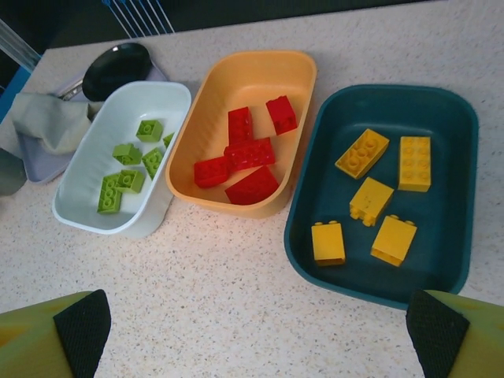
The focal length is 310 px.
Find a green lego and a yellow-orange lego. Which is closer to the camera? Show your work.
Green lego: at (150, 131), depth ≈ 49.7 cm
Yellow-orange lego: at (368, 149), depth ≈ 37.5 cm
Compare the depths: 37.5 < 49.7
Closer: yellow-orange lego
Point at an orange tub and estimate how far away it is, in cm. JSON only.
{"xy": [249, 79], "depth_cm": 48.5}
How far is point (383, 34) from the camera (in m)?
0.479
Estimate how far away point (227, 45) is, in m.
0.572
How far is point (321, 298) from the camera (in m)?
0.341
